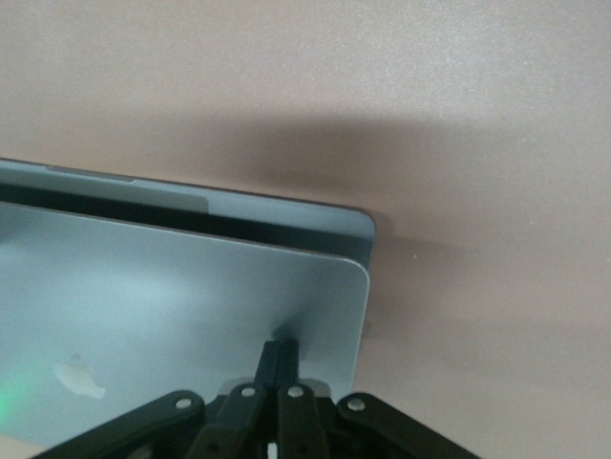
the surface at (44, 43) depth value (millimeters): 182
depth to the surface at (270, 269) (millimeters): 162
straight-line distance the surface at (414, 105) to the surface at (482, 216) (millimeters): 60
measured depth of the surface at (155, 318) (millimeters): 185
